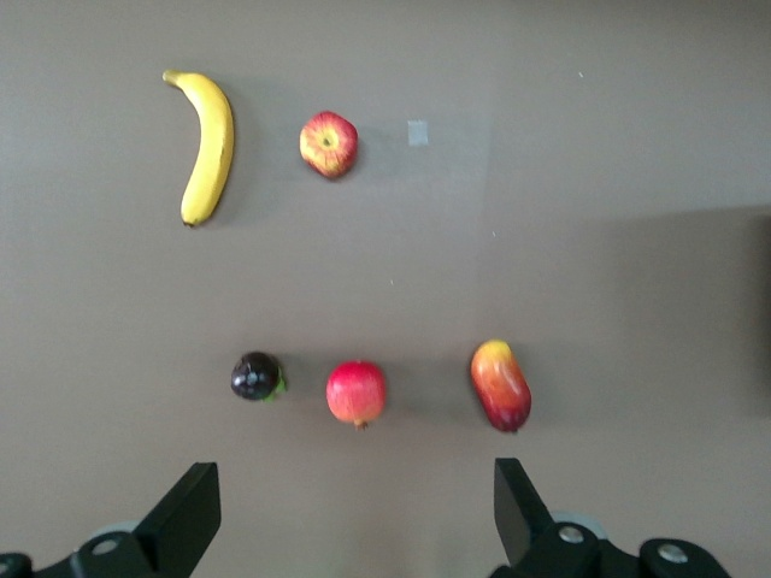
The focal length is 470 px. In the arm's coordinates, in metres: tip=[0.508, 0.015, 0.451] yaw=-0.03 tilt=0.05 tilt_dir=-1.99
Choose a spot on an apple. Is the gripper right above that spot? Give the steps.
Apple: at (328, 135)
Where the gripper would land: (388, 293)
Offset right in the picture ≈ -0.064 m
Offset up in the picture ≈ 0.193 m
Picture right, in the arm's axes = (cos(yaw), sin(yaw)) = (cos(-0.03), sin(-0.03)) = (1.000, -0.030)
Picture up, in the arm's axes = (-sin(yaw), cos(yaw)) = (0.030, 1.000)
Move = offset right × picture right + offset up × picture up = -0.064 × (1.000, -0.030) + 0.193 × (0.030, 1.000) = (-0.058, 0.195) m
New position = tip + move = (0.508, 0.015) + (-0.058, 0.195) = (0.450, 0.210) m
Length of the move = √((-0.058)² + 0.195²) = 0.203 m
Lined up (within 0.02 m)? 0.203 ≥ 0.02, so no
